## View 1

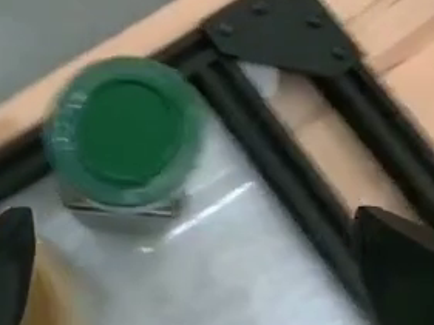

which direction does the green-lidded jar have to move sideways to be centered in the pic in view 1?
Right
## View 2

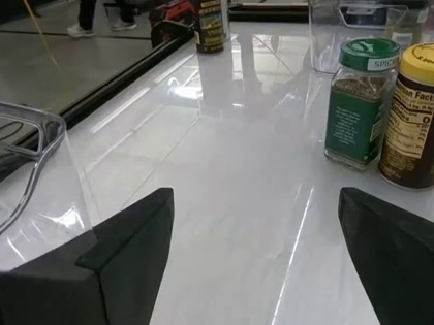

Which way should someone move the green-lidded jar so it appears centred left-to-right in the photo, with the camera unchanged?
Left
